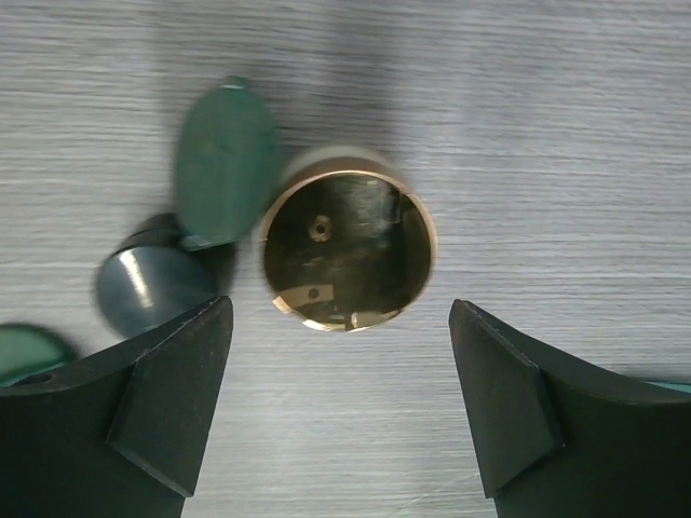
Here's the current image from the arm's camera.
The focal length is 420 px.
- Check whether the distance from the camera to the spot at pixel (161,435) exceeds 2.3 inches.
= yes
- Check whether the distance from the camera to the spot at pixel (402,350) exceeds 10 inches.
= no
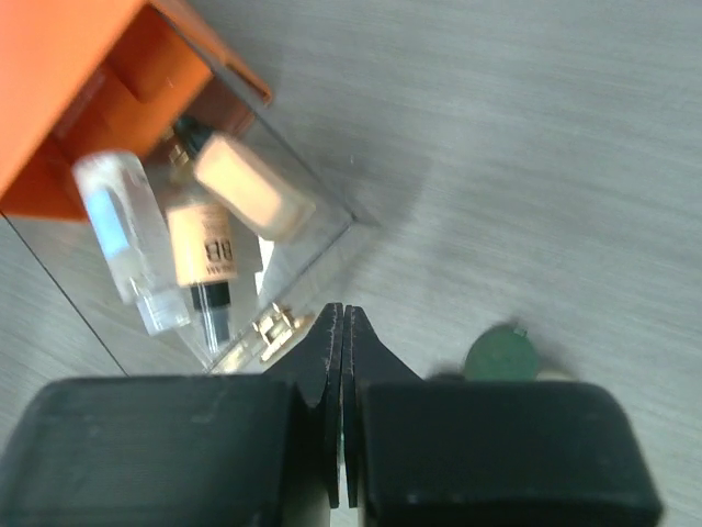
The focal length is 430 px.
- Check whether the distance from the camera to the spot at pixel (406,269) exceeds 20 inches.
= no
- Check whether the distance from the camera to the spot at pixel (592,245) exceeds 5 inches.
= yes
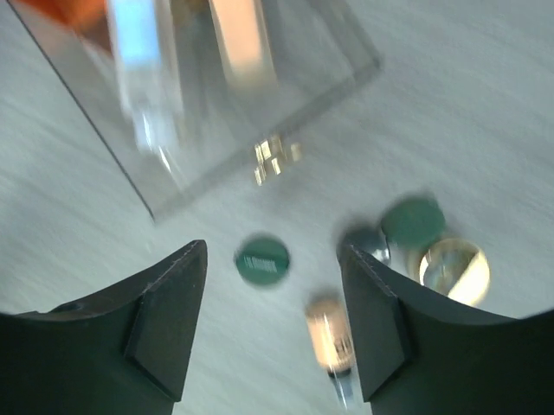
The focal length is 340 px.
- Check whether the distance from the camera to the spot at pixel (486,285) exceeds 30 inches.
= no
- Check whether the distance from the camera to the spot at pixel (45,15) exceeds 6.1 inches.
= yes
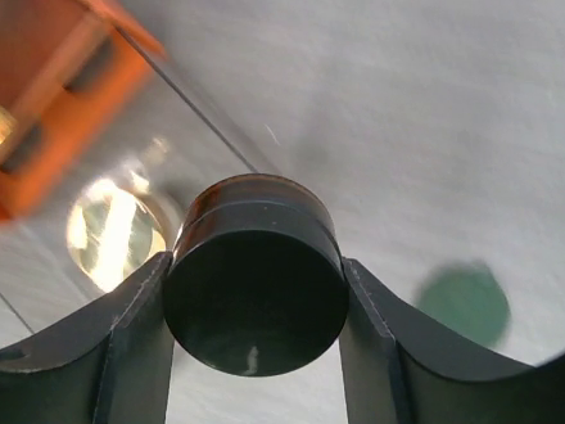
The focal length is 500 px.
- Check whether the distance from the camera to the spot at pixel (496,9) exceeds 27 inches.
= no
- Check whether the distance from the camera to the spot at pixel (44,37) exceeds 4.6 inches.
= yes
